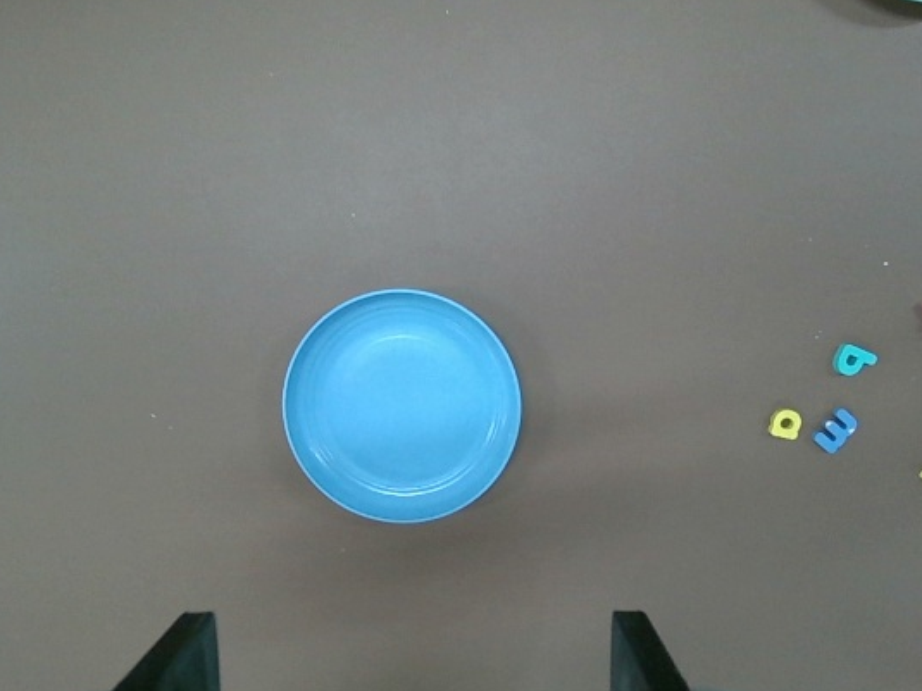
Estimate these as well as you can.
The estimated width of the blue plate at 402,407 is 19.8 cm.
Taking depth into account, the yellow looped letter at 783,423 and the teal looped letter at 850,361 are 7.8 cm apart.
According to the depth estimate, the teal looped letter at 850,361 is 57.4 cm from the camera.
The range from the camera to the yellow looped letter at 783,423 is 58.1 cm.
